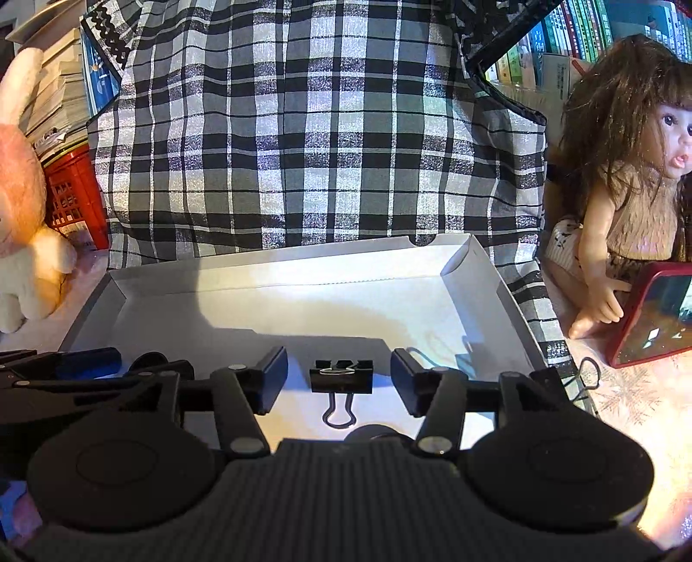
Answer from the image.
how far away is pixel (305,153) from the camera in this shot
Roughly is fine. Tell me briefly.
Answer: In camera coordinates, pixel (305,153) has a depth of 22 cm.
What is the true 3D distance from pixel (72,251) to pixel (400,257)? Roughly is fine. Tell me briefly.
Answer: Straight-line distance, pixel (72,251) to pixel (400,257): 35 cm.
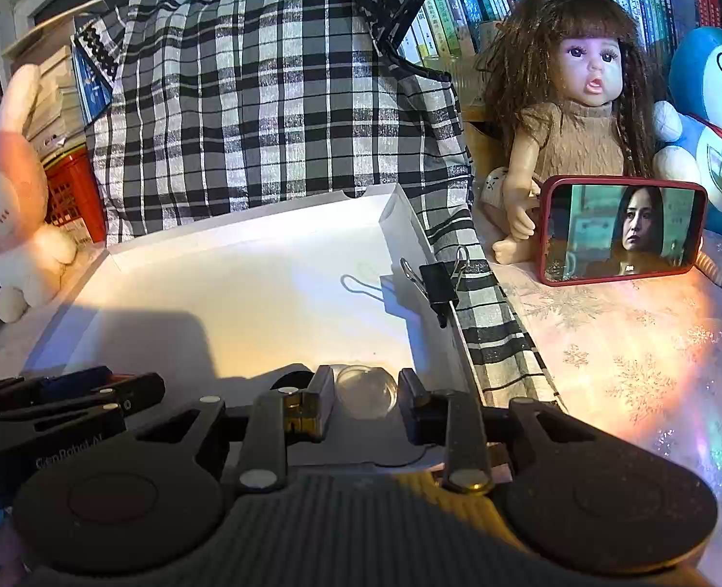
how far away is pixel (396,246) from the camera in this shot
Roughly is fine. Tell me briefly.
Answer: In camera coordinates, pixel (396,246) has a depth of 27 cm.
What is the true 3D distance from pixel (255,456) to pixel (231,303)? Roughly is fine. Tell me briefly.
Answer: Straight-line distance, pixel (255,456) to pixel (231,303): 21 cm.
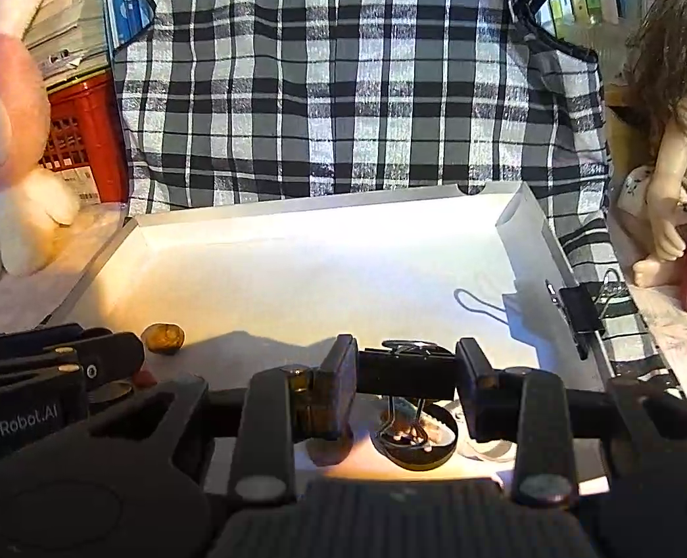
how far away is pixel (54,249) from the camera in this shot
Roughly is fine. Tell me briefly.
Answer: In camera coordinates, pixel (54,249) has a depth of 41 cm.
What is the true 3D distance from pixel (290,288) to pixel (267,23)? Roughly is fine. Tell me briefly.
Answer: Straight-line distance, pixel (290,288) to pixel (267,23): 20 cm.
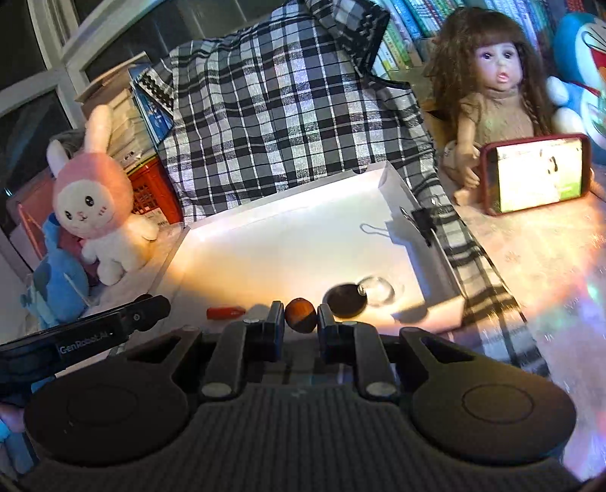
how far away is pixel (384,290) from the camera in this shot
Roughly is fine. Tell me briefly.
Answer: In camera coordinates, pixel (384,290) has a depth of 23 cm.
What is the true 3D distance from pixel (331,271) to pixel (511,96)? Roughly is fine. Tell me briefly.
Answer: Straight-line distance, pixel (331,271) to pixel (511,96): 30 cm.
